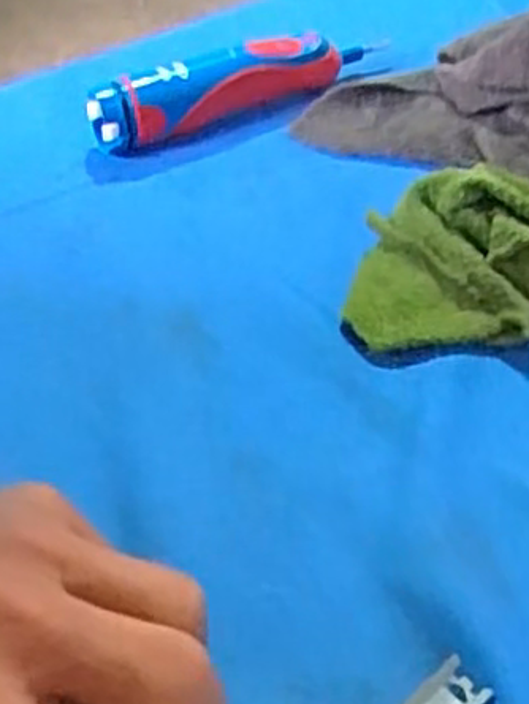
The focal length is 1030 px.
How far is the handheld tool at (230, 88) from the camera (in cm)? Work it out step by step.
Edges: (90, 130), (372, 46)
Real span across the line of sight ≈ 14.4 cm
Span in the image = √((372 − 90)² + (130 − 46)²) = 294 px
Distance = focal length × real span ÷ span in the image = 1030 × 14.4 ÷ 294 = 50.4 cm
